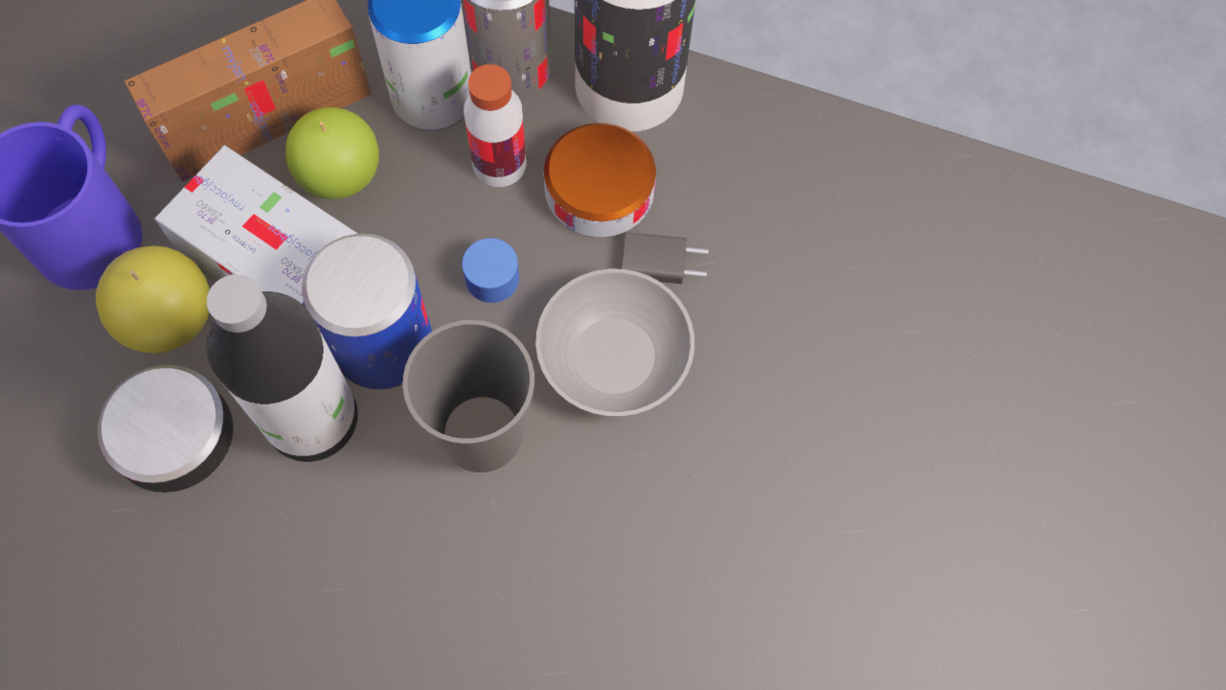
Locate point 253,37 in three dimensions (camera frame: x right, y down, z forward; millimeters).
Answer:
(-263, -224, 885)

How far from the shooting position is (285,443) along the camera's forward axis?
81.8 cm

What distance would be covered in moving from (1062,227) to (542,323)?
16.32 inches

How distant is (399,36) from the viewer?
85.0 centimetres

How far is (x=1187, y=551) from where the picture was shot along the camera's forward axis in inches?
33.44

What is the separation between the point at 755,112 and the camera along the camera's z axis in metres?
0.97

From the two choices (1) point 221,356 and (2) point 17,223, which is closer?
(1) point 221,356

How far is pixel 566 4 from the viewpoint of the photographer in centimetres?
202.2

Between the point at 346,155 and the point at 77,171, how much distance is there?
0.660ft

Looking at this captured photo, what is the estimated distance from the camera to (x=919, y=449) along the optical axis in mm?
872

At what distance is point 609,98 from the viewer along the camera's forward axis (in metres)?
0.93

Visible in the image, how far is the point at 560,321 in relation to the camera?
88.5 cm

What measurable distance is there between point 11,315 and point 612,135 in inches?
18.34

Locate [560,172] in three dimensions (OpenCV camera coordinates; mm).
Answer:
(-39, -130, 911)

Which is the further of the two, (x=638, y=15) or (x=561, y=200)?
(x=561, y=200)

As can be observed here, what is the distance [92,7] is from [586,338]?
1.650 ft

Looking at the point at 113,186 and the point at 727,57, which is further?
the point at 727,57
